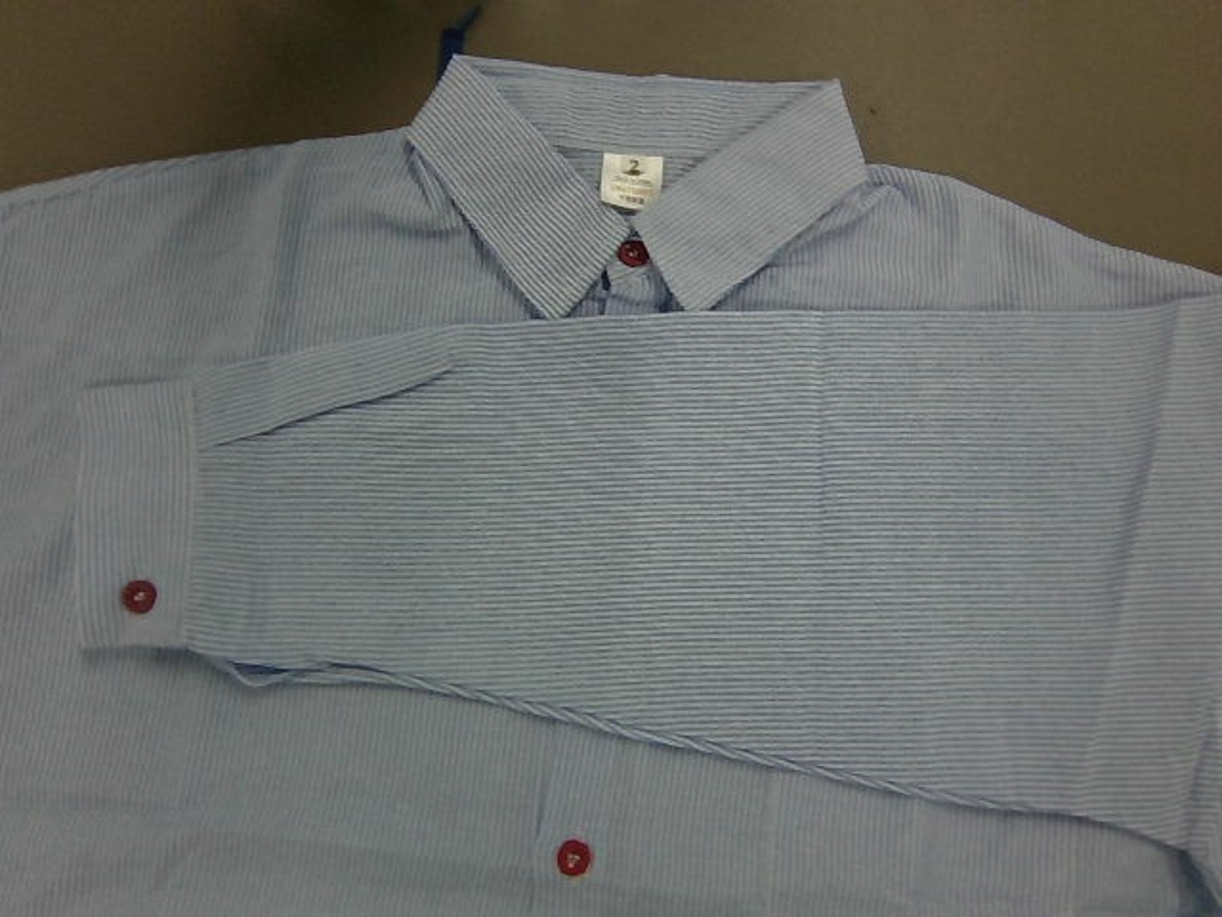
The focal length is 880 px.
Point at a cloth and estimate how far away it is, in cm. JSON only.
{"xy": [766, 520], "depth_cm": 34.9}
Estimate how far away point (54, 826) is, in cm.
32.7
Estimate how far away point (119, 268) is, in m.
0.36
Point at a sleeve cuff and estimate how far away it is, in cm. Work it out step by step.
Location: (138, 428)
Edge pixels: (134, 384), (134, 644)
Size in pixels = 644 − 384 = 260 px
Actual size ≈ 10.3 cm
Distance = focal length × actual size / size in pixels = 880 × 10.3 / 260 = 34.9 cm
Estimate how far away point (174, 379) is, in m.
0.36
